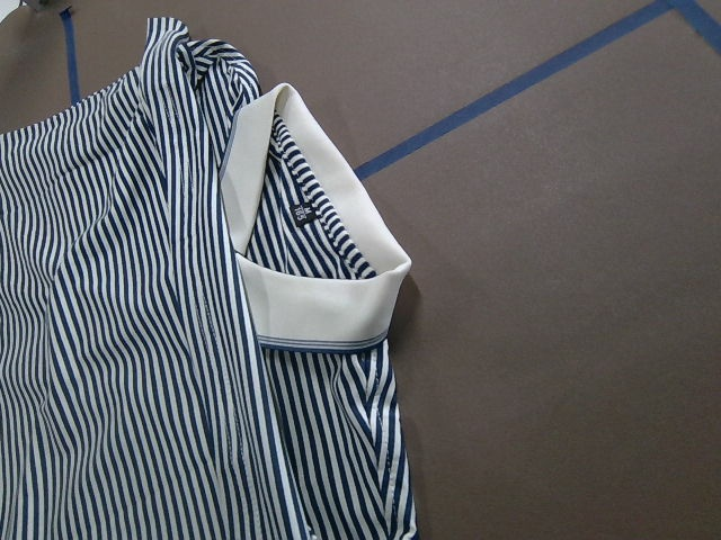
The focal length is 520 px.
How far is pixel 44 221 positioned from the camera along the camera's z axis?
40.9 centimetres

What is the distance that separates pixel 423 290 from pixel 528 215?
66mm

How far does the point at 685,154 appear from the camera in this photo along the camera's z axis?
0.248m

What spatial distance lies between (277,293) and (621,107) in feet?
0.681

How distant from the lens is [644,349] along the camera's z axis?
225 mm

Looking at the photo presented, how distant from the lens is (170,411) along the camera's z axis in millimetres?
298

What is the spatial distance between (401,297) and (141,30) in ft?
1.179

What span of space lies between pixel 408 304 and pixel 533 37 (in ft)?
0.569

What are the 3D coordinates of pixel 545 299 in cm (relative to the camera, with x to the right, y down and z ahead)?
(8.8, 1.5, 24.8)

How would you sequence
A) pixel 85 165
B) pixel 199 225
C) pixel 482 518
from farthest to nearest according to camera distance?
pixel 85 165 > pixel 199 225 > pixel 482 518

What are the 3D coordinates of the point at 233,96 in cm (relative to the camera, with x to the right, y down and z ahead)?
(-8.9, -12.0, 36.4)

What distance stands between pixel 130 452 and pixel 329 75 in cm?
26.7

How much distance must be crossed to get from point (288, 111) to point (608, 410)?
24.9 centimetres

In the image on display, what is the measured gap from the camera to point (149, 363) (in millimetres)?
319

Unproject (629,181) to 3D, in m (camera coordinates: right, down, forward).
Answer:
(0.130, -0.042, 0.253)

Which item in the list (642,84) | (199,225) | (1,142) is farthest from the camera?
(1,142)

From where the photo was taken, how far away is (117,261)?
0.359m

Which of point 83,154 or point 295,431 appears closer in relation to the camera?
point 295,431

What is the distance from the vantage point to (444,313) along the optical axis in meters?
0.265

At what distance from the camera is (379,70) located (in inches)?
13.32

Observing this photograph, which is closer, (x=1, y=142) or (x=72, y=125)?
(x=72, y=125)

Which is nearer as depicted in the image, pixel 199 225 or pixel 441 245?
pixel 441 245

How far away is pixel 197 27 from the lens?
1.407 feet
